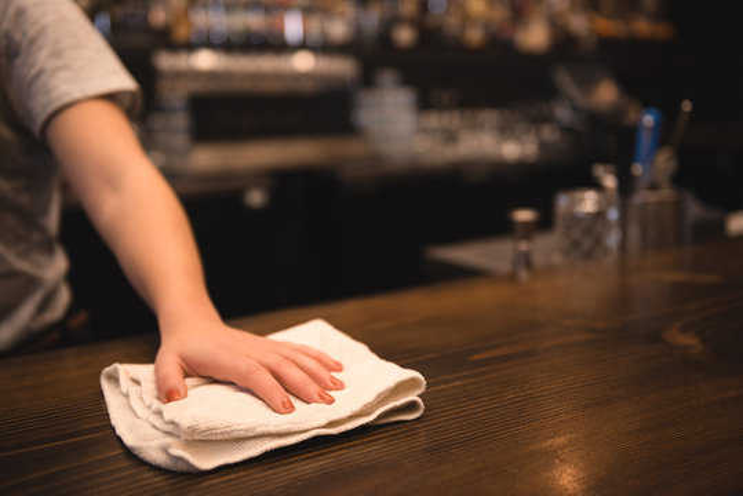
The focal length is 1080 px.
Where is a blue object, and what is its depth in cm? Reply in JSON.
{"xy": [647, 143], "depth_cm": 158.3}
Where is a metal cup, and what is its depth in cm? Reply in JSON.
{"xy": [656, 219], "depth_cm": 157.9}
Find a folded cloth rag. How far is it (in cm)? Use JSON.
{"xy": [244, 414], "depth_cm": 93.3}
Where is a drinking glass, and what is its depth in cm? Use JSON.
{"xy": [586, 225], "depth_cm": 150.4}
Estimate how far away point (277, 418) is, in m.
0.931
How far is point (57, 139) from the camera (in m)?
1.214
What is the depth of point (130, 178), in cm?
117.1
